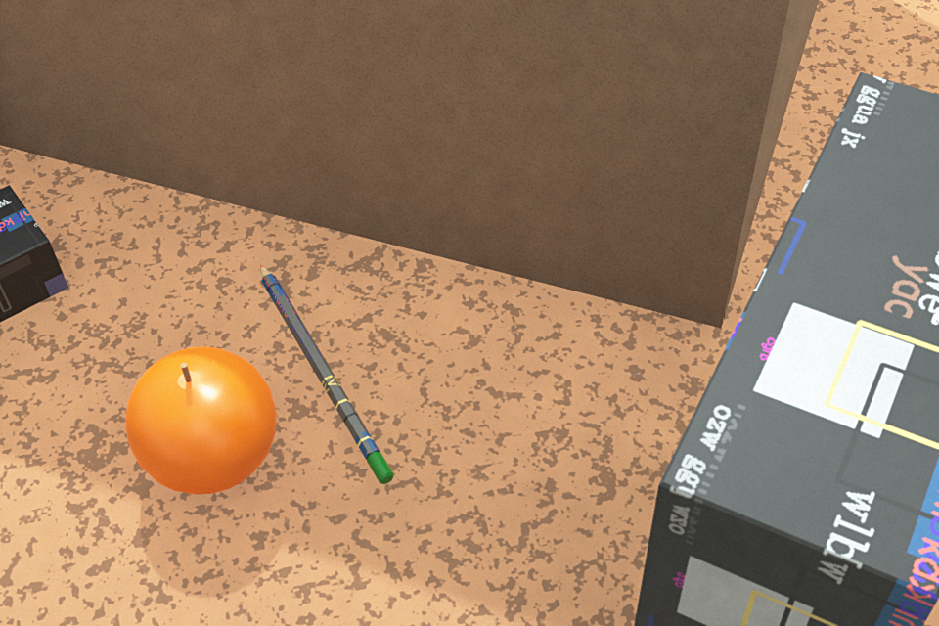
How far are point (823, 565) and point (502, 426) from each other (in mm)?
287

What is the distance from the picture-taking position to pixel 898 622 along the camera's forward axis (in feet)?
0.957

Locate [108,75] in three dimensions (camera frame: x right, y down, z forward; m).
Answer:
(-0.174, -0.114, 0.616)

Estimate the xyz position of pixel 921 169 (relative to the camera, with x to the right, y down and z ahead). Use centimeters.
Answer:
(12.7, -4.0, 35.9)

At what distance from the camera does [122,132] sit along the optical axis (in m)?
0.646

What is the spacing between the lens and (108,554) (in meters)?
0.533

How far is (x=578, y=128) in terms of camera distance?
537 mm

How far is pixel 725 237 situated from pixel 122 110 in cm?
30.0

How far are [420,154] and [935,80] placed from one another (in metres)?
0.312

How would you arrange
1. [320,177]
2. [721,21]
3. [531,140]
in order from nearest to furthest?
[721,21]
[531,140]
[320,177]

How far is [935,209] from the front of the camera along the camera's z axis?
350mm

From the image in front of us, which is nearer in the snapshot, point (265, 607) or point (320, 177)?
point (265, 607)

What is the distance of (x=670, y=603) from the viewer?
336mm

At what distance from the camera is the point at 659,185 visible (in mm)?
545

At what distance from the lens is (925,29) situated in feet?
2.410

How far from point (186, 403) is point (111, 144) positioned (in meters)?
0.203

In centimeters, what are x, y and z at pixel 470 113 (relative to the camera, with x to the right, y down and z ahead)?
(0.1, -8.6, 55.2)

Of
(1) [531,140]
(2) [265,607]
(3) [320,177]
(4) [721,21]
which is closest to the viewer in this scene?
(4) [721,21]

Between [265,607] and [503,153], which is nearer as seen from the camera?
[265,607]

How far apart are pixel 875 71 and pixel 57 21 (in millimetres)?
435

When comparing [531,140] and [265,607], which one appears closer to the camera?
[265,607]

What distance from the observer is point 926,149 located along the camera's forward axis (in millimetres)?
364

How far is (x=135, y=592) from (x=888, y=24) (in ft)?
1.699
